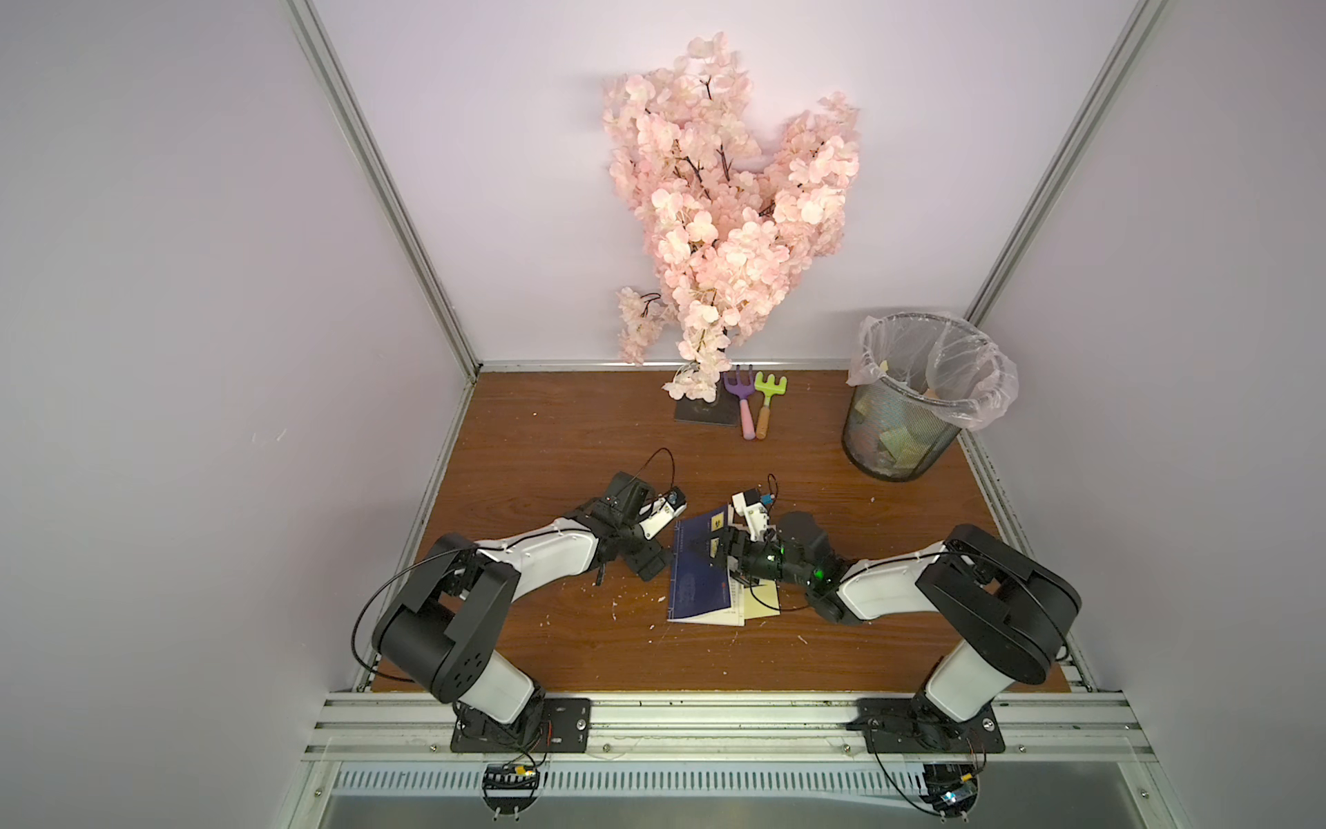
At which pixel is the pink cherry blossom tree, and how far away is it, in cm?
(717, 237), 67.4 cm
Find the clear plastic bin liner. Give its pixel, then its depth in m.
(943, 364), 0.957 m
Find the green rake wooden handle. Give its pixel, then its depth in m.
(769, 387), 1.184 m
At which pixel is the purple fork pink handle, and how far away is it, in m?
(740, 389), 1.184 m
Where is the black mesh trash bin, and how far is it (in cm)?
(918, 381), 103.3 cm
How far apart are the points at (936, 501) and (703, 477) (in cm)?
46.8
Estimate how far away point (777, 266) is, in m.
0.673
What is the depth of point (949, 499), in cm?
98.9
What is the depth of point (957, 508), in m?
0.986
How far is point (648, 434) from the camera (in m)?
1.103
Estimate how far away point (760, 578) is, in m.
0.779
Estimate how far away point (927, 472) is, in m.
1.028
